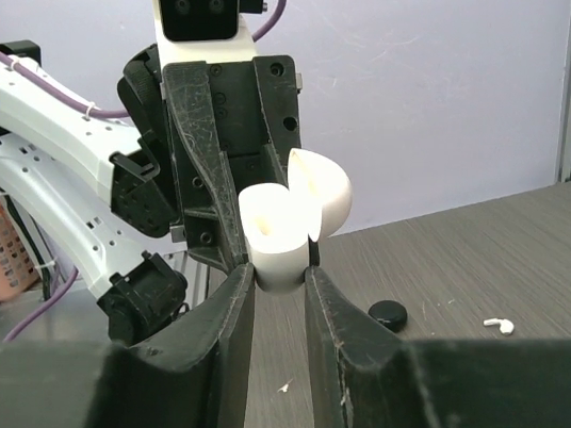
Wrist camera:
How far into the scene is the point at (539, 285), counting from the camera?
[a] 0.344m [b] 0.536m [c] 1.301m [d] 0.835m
b
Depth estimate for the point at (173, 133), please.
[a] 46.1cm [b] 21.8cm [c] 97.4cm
b
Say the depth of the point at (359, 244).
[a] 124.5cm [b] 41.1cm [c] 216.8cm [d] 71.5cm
d
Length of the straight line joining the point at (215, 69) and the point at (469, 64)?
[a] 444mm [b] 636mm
b
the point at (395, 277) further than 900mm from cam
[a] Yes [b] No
b
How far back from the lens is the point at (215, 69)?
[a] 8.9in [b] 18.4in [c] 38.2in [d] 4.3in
a
